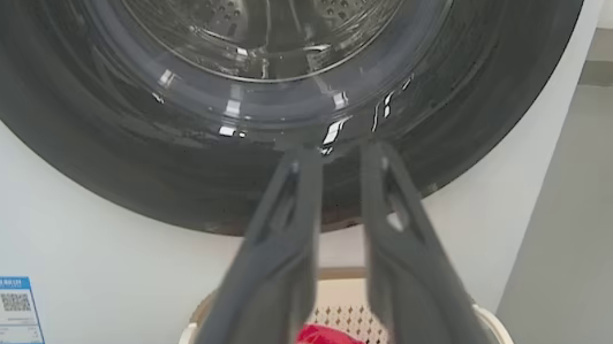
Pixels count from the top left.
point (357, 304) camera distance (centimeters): 58.9
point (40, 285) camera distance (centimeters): 59.2
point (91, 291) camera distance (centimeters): 60.2
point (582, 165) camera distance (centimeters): 105.5
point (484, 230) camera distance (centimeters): 60.1
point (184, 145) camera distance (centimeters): 47.8
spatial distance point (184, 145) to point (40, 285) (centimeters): 23.5
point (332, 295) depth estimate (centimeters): 59.1
